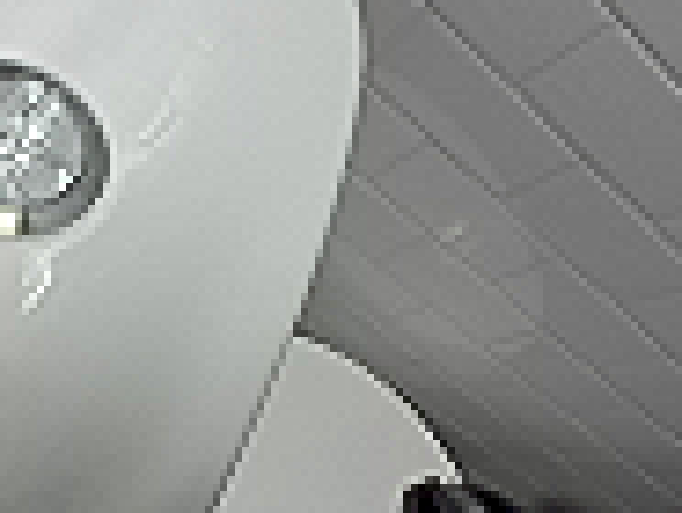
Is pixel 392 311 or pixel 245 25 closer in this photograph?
pixel 245 25

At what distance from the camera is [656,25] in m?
0.37

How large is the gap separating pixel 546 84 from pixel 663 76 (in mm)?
67

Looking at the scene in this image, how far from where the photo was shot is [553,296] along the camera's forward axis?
0.57 metres

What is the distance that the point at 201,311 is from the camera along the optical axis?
215 millimetres

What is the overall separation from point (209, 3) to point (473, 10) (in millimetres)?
199

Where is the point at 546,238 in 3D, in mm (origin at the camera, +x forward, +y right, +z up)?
(526, 163, 15)

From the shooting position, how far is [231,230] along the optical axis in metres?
0.23

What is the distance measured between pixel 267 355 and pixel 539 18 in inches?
11.01

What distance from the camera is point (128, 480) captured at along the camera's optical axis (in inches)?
7.43

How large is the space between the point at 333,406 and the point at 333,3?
46.3 centimetres

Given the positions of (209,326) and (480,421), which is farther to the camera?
(480,421)

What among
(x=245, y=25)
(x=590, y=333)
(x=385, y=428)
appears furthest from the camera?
(x=385, y=428)

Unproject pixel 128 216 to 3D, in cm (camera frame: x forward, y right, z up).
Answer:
(21.1, -6.9, 1.3)

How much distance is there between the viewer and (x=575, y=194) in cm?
48.1

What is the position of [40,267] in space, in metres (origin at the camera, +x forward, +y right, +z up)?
(0.192, -0.089, -0.003)

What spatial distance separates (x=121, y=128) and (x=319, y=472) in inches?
19.74

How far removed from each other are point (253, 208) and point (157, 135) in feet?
0.14

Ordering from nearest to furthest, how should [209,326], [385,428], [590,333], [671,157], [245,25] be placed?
[209,326]
[245,25]
[671,157]
[590,333]
[385,428]

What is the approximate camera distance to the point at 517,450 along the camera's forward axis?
0.82 metres

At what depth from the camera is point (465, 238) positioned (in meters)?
0.56

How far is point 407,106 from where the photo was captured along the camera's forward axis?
47.2cm
